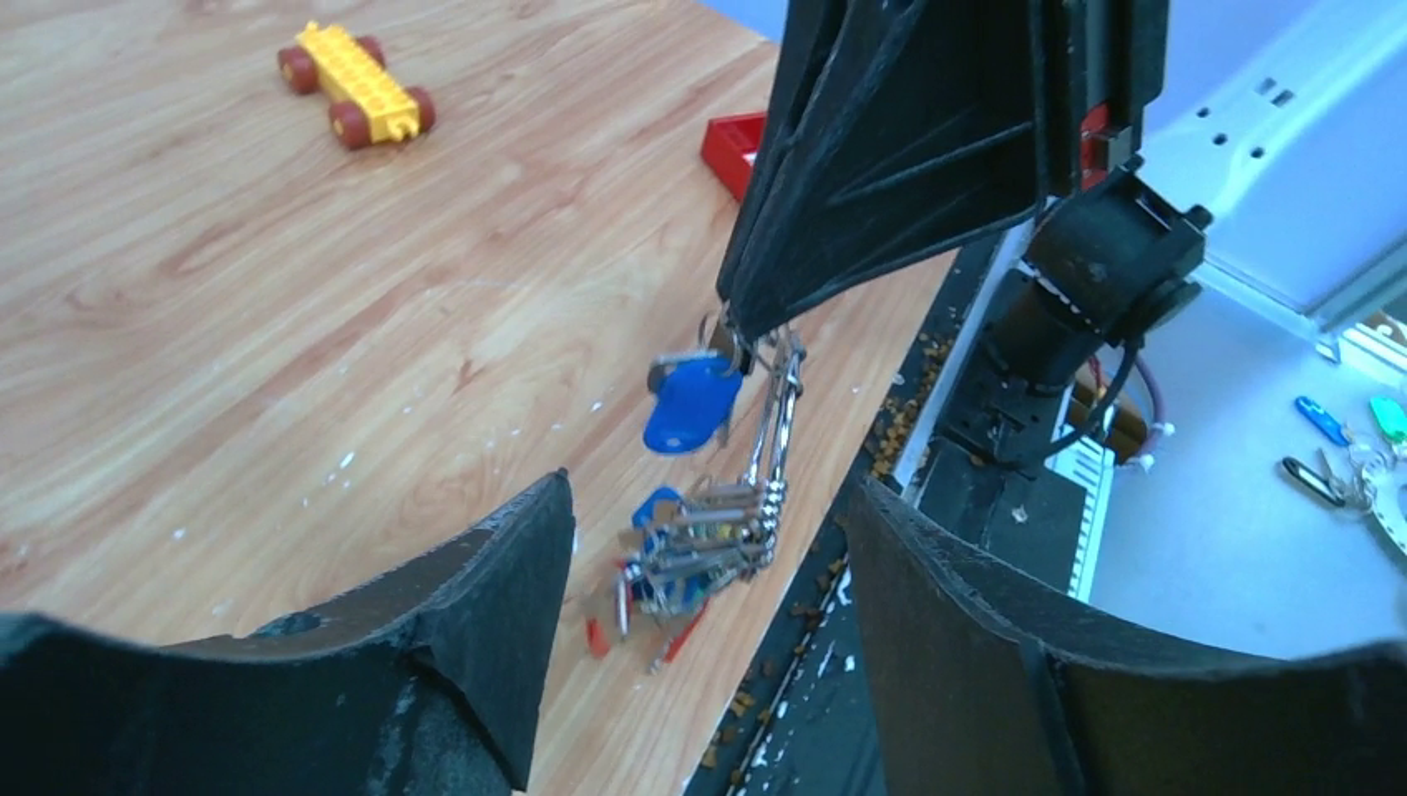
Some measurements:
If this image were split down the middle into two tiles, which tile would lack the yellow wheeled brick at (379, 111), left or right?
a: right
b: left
a

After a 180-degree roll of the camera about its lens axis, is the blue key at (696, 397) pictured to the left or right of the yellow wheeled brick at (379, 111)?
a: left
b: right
a

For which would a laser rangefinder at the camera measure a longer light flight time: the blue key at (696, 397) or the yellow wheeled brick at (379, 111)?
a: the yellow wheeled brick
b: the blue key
a

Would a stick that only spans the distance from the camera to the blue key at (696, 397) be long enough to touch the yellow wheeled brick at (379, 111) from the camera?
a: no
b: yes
a

